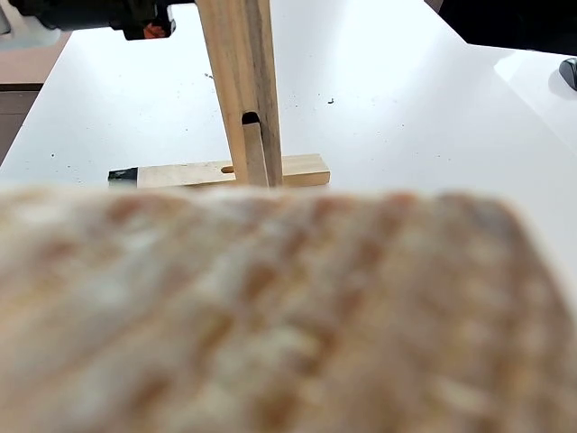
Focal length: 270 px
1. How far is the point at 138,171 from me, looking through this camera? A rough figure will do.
Approx. 0.29 m.
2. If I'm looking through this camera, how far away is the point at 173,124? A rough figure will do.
Approx. 0.36 m.
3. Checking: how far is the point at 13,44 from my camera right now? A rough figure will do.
Approx. 0.16 m.
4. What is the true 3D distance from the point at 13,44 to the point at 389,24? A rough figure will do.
Approx. 0.66 m.
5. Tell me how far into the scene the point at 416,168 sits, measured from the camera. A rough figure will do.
Approx. 0.35 m.
